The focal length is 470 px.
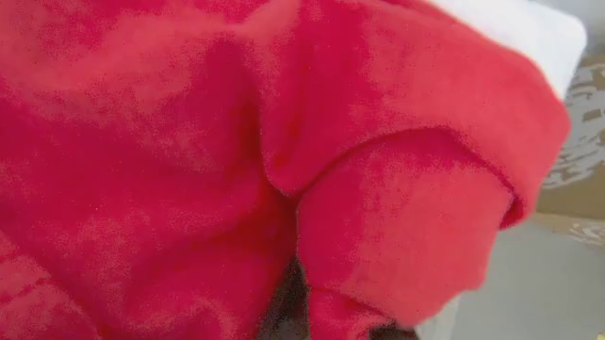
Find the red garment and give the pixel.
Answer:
(19,146)

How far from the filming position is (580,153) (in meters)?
0.656

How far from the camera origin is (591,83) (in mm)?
673

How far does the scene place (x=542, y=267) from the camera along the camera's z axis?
894 mm

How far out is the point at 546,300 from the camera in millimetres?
886
